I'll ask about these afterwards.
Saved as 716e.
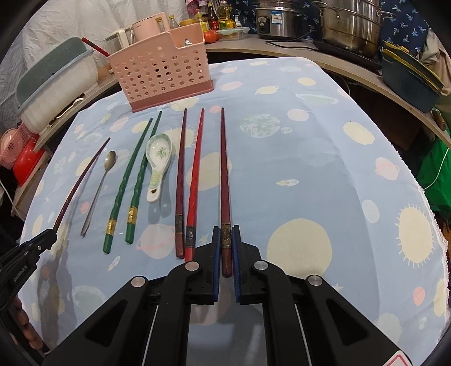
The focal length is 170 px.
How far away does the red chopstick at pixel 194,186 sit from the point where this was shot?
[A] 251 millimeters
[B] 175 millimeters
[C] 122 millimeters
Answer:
B
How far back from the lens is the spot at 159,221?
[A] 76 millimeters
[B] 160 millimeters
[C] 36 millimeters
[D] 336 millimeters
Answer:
B
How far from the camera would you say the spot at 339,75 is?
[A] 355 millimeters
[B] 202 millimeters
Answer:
A
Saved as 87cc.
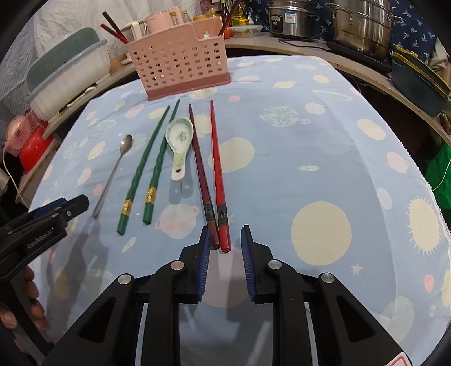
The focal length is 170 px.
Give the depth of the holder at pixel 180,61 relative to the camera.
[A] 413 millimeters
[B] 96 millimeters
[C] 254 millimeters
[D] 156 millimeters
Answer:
C
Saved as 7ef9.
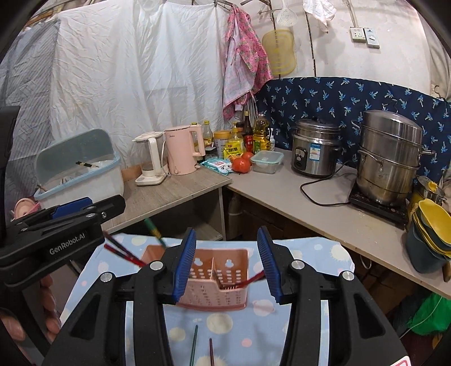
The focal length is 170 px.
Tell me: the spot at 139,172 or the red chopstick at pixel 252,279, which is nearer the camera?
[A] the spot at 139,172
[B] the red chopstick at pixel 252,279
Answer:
B
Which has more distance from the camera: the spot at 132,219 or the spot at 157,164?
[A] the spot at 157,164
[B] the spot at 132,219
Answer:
A
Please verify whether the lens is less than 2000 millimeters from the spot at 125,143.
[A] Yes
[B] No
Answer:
A
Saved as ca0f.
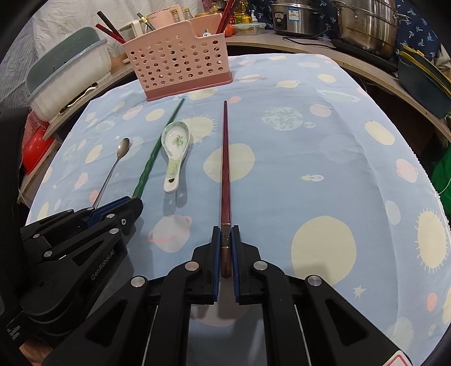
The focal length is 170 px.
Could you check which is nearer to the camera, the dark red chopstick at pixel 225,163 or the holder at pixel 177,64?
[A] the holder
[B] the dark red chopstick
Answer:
B
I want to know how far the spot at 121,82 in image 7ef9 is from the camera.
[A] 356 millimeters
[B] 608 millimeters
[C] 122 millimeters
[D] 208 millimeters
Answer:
B
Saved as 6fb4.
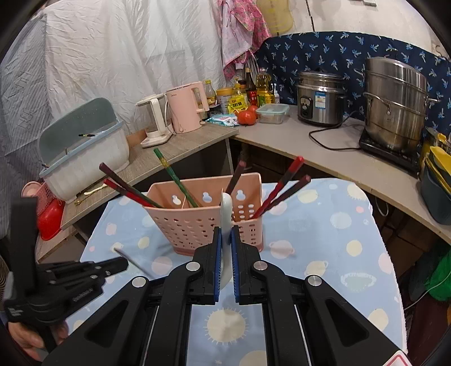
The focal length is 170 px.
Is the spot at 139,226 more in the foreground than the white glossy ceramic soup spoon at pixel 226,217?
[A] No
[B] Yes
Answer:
A
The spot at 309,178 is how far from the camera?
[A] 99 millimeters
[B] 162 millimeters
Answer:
B
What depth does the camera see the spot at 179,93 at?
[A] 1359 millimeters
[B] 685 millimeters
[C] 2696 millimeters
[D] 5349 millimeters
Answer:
B
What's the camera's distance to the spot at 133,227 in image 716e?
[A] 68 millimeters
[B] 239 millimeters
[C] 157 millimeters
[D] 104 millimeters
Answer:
C
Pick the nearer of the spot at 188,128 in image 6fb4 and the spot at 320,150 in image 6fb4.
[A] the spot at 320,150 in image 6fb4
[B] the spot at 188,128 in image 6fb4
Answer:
A
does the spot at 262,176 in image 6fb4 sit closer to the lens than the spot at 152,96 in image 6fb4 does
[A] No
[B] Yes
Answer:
A
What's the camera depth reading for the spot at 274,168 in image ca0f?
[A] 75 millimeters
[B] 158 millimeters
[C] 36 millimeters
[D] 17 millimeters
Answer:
B
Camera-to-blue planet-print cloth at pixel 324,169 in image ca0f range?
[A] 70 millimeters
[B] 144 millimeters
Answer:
B
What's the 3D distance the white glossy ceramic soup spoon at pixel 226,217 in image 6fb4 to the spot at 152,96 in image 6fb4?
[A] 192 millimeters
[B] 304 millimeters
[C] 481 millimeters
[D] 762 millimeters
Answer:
D
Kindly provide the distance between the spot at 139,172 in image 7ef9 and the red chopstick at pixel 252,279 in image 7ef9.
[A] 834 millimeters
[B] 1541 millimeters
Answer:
A
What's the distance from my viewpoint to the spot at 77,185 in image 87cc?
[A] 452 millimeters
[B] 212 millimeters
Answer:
B
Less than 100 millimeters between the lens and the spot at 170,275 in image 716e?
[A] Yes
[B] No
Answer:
A
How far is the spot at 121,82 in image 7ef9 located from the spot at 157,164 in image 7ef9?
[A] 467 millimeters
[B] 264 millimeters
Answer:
A
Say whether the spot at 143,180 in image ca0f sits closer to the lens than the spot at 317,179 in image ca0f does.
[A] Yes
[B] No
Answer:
B
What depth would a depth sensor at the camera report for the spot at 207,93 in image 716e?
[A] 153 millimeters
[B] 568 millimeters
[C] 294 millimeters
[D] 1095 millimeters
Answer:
C
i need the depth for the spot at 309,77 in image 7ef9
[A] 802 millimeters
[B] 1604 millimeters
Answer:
A
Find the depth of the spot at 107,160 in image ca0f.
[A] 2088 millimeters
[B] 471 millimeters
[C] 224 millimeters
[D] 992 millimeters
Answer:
C
